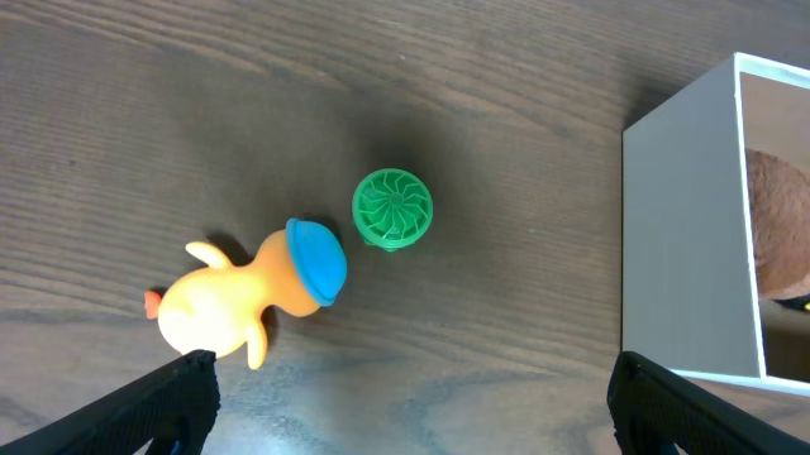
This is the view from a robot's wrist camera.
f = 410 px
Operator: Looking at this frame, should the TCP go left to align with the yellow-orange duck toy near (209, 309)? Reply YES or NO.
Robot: YES
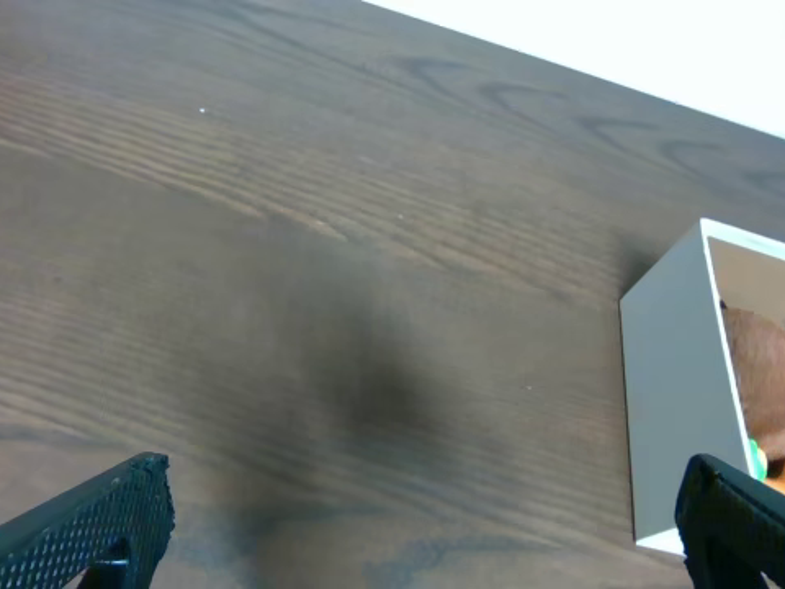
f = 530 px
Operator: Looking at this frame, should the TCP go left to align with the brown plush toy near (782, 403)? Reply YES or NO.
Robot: NO
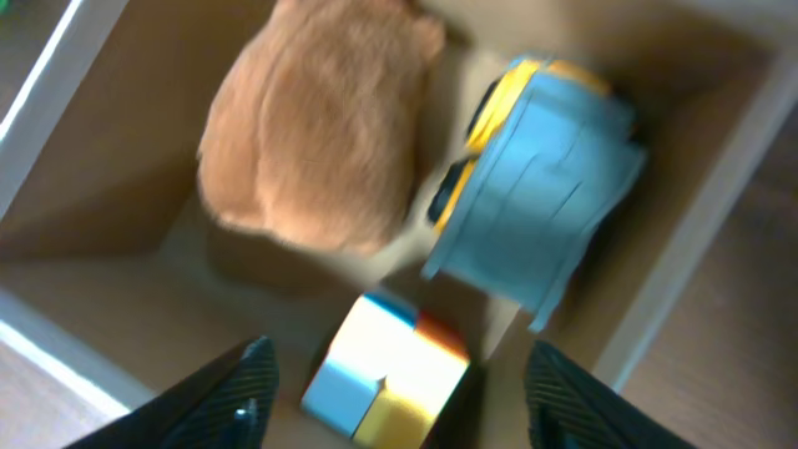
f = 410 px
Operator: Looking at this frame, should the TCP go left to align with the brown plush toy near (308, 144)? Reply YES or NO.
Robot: YES
